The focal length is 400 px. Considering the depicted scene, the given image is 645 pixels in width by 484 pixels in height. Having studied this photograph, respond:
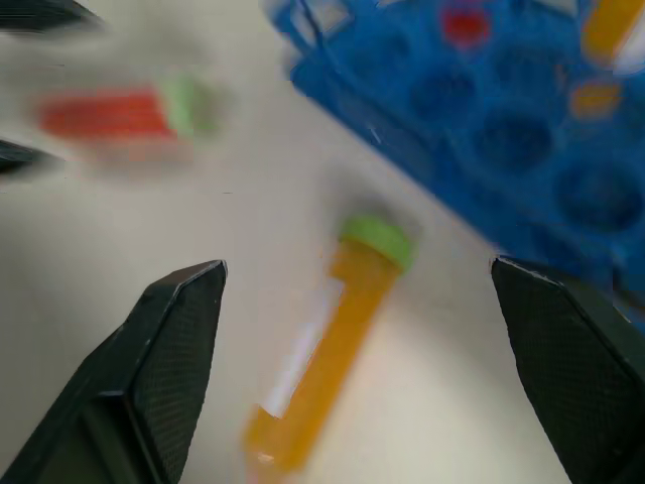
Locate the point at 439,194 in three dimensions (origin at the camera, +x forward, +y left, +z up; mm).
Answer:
(196, -60, 23)

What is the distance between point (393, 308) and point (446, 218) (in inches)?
2.06

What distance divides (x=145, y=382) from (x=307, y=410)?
0.109m

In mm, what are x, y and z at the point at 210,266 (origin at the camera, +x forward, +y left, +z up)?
(93, 25, -6)

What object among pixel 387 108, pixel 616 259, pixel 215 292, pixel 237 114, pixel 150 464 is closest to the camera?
pixel 150 464

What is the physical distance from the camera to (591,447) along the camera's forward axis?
0.209 feet

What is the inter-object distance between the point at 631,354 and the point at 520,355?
29mm

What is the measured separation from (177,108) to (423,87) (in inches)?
4.96

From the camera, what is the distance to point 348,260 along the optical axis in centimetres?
17.3

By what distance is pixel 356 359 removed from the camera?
162mm

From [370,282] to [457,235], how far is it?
5.4 cm

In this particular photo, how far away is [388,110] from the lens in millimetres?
175

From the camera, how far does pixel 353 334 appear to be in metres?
0.161

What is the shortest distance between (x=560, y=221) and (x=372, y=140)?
0.333 ft

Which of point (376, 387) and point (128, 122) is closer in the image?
point (376, 387)

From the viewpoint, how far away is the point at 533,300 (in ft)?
0.263

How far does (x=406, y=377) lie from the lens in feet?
0.555

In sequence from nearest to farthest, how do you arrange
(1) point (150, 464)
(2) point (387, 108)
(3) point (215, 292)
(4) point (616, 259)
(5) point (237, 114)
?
(1) point (150, 464) < (3) point (215, 292) < (4) point (616, 259) < (2) point (387, 108) < (5) point (237, 114)

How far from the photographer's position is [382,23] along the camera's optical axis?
0.627 feet

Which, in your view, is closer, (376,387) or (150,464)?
(150,464)

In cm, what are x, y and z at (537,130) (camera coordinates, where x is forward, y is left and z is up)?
(15.6, -8.7, 4.4)

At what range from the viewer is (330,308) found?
18.4 centimetres

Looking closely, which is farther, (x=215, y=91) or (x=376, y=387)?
(x=215, y=91)
